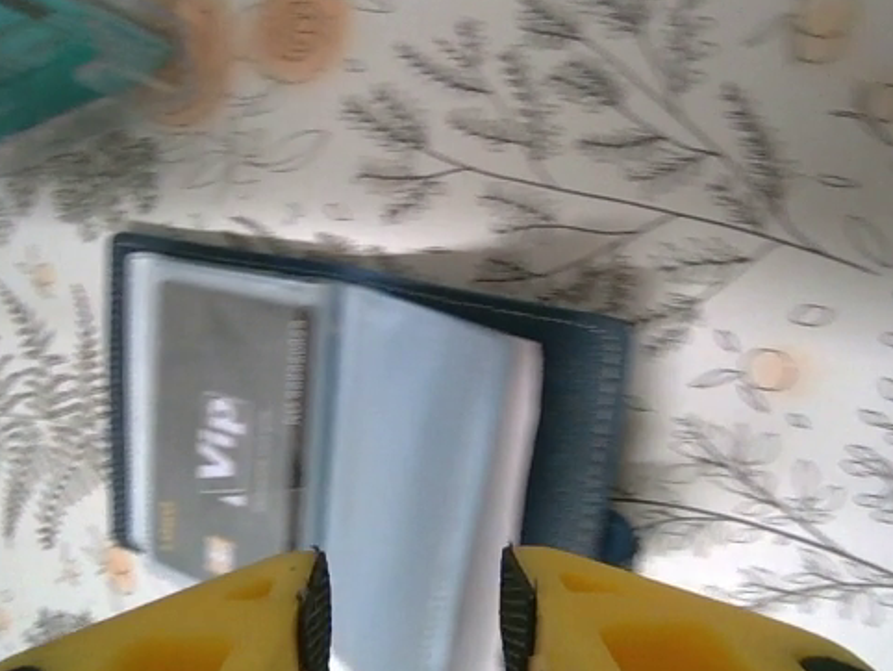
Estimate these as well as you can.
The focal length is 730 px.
**How far ahead of the fingertips, along the approach axis, is the pale inner leaf seen at (430, 475)? (Unit: inches) Digits only.**
2.2

